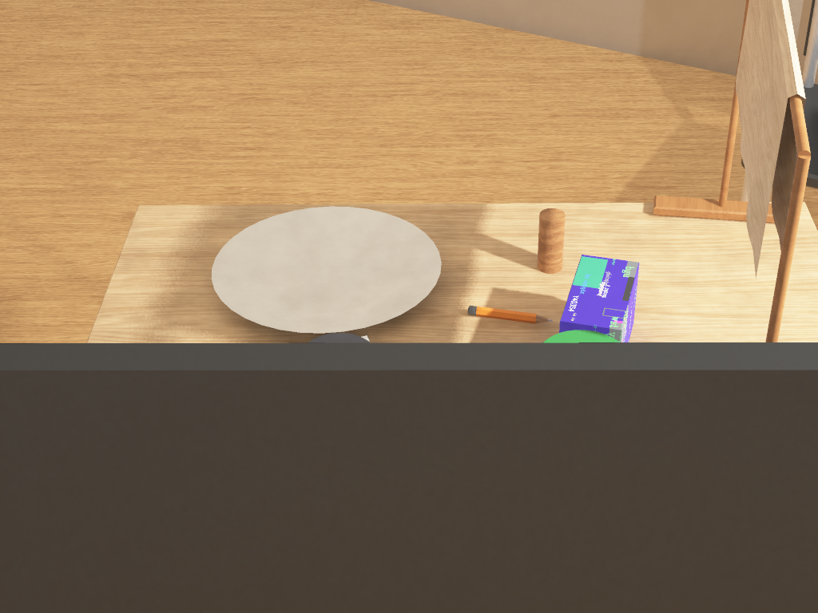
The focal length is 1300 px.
Can you tell how far the pencil at (506, 314) is from the camera? A rough figure will do. Don't use digits.
five feet

What's farther from the viewpoint: the spot at pixel (10, 251) or the spot at pixel (339, 238)?
the spot at pixel (10, 251)

As seen in the photo, which lies farther from the camera: the spot at pixel (582, 277) or the spot at pixel (745, 566)?
the spot at pixel (582, 277)

Could you tell me how far apart the spot at pixel (582, 277) and the plate at (326, 270) really are? A rough figure will do. Don't use digits.
one foot

